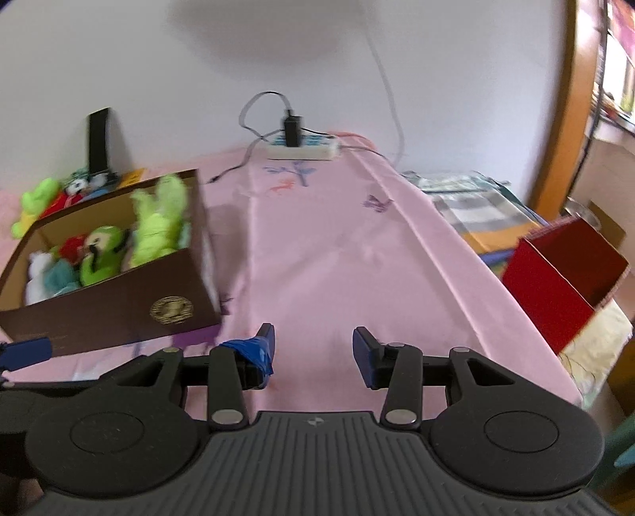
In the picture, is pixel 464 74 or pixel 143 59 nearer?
pixel 143 59

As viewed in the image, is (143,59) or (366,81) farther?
(366,81)

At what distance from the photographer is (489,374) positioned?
7.1cm

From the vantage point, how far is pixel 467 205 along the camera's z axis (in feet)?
2.25

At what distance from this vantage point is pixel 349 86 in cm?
69.2

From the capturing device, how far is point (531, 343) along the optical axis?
279 mm

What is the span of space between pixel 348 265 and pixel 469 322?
0.568 ft

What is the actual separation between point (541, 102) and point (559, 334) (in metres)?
1.07

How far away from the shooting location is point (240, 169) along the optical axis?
0.64 m

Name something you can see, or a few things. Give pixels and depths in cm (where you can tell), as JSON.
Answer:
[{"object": "lime-green plush", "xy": [159, 222], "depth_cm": 28.6}, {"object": "red tuft", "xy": [73, 248], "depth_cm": 30.4}, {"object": "brown cardboard box", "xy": [119, 306], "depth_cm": 24.8}, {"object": "white power strip", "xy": [304, 149], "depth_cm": 64.7}, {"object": "red box", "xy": [564, 278]}]

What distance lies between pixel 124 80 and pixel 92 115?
0.404 ft

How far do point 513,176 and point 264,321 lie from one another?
1263 mm

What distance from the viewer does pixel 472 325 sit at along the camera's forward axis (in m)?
0.31

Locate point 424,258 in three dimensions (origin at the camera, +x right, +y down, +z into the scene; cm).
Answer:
(15.1, 0.0, 39.8)

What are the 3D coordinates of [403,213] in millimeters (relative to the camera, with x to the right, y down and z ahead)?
(144, -75, 476)

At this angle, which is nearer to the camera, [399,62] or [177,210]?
[177,210]

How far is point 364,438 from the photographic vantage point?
5.1 centimetres

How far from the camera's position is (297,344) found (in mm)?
305
